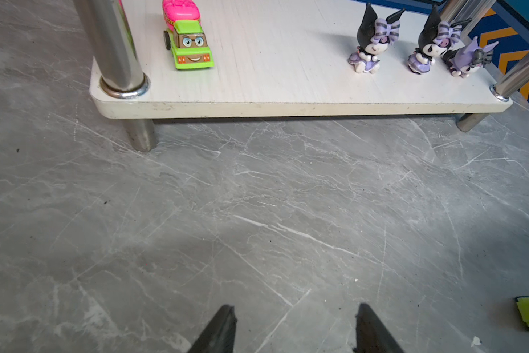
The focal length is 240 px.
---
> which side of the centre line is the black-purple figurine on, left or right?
right
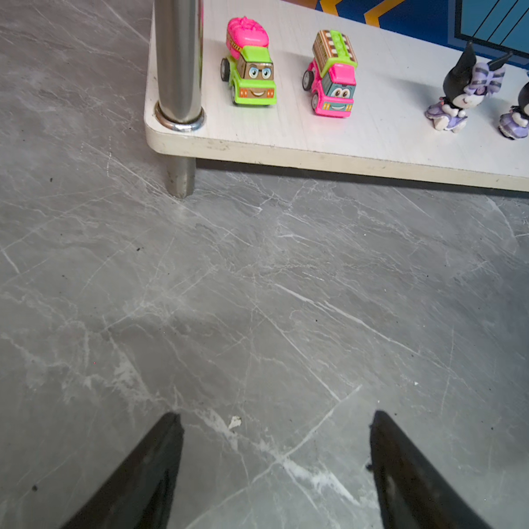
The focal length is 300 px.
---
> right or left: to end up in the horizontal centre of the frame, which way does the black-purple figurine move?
left
